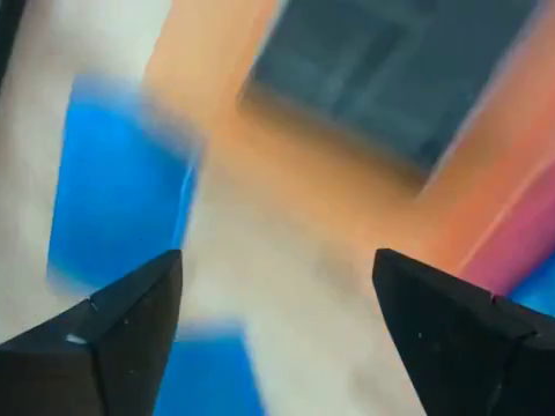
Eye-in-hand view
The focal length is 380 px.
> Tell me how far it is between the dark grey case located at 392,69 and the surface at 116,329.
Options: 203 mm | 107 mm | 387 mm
203 mm
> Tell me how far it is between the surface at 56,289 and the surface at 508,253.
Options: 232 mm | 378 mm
378 mm
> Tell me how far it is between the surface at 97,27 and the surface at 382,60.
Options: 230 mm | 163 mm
230 mm
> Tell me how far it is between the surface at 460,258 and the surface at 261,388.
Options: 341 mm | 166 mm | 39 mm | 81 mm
166 mm
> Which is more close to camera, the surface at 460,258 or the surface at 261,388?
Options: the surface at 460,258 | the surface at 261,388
the surface at 460,258
